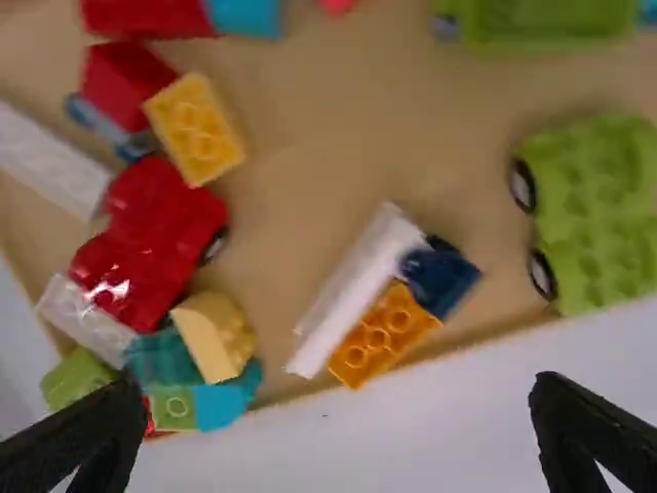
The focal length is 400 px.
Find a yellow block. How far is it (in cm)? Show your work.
Position in the image: (190, 120)
Edge pixels: (170, 85), (220, 174)
Span in pixels = √((220 - 170)² + (174 - 85)²) = 102 px
Physical span ≈ 5.0 cm
Depth = focal length × physical span / span in pixels = 400 × 5.0 / 102 = 19.6 cm
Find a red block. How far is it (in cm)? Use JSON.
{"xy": [124, 76], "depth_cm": 19.8}
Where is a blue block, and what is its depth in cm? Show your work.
Position in the image: (222, 403)
Edge pixels: (196, 413), (259, 382)
Span in pixels = √((259 - 196)² + (413 - 382)²) = 70 px
Physical span ≈ 3.9 cm
Depth = focal length × physical span / span in pixels = 400 × 3.9 / 70 = 22.3 cm
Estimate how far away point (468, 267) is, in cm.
19.3
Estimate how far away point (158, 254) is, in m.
0.216
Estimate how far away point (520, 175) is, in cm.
19.8
